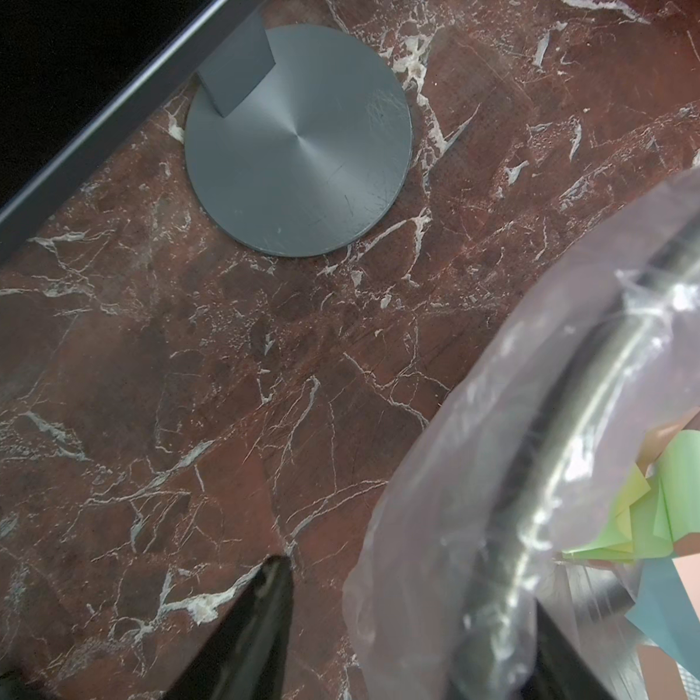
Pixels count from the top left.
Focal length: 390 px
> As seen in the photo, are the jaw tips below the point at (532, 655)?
no
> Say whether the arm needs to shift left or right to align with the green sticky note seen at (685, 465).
right
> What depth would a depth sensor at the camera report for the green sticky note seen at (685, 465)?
roughly 214 mm
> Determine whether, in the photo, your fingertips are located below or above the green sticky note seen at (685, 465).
below
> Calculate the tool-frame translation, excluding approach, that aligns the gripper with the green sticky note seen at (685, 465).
165 mm right / 63 mm down
